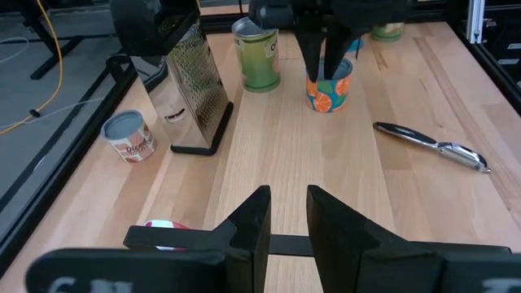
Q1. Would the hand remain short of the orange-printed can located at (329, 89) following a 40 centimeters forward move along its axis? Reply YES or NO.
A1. NO

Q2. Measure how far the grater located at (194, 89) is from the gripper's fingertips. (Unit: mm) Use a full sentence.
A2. Measured from the fingertips, the grater located at (194, 89) is 296 millimeters away.

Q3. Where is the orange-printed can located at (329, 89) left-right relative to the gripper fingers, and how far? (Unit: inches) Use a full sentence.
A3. The left-right offset of the orange-printed can located at (329, 89) with respect to the end effector is 3.2 inches right.

